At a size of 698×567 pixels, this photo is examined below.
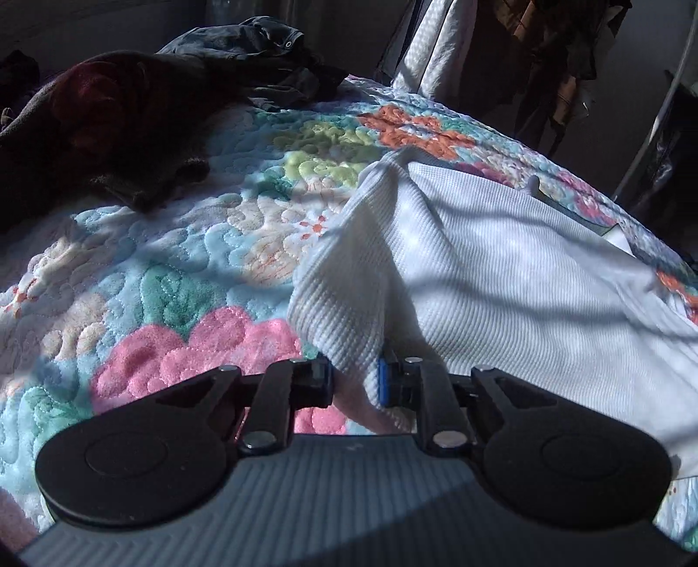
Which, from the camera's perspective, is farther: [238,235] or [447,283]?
[238,235]

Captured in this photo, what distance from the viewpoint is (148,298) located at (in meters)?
0.187

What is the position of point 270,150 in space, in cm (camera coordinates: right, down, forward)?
(-9.1, -13.3, 33.8)

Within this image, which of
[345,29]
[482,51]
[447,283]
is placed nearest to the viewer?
[447,283]

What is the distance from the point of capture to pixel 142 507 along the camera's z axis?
35 mm

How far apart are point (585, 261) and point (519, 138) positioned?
66.6cm

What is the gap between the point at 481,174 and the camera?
0.384 meters

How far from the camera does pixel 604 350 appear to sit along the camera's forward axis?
0.186 metres

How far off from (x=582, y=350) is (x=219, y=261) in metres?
0.272

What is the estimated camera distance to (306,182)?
0.309 m

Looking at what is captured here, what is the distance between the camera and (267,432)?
6.2cm

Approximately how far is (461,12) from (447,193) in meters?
0.636

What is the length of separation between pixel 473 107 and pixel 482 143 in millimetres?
422

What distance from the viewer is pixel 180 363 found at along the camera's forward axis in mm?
166

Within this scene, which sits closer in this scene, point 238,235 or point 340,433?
point 340,433

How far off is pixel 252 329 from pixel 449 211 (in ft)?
0.635

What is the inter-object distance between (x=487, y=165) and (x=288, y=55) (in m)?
0.352

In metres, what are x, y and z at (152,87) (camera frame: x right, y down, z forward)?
(-0.213, -0.194, 0.257)

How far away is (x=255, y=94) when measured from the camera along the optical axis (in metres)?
0.396

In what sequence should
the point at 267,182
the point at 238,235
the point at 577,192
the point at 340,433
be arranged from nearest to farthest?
the point at 340,433 < the point at 238,235 < the point at 267,182 < the point at 577,192

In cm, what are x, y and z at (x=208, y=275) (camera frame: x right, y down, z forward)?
(-10.1, 0.5, 21.3)

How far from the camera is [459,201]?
29.4 centimetres

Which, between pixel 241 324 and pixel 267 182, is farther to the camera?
pixel 267 182
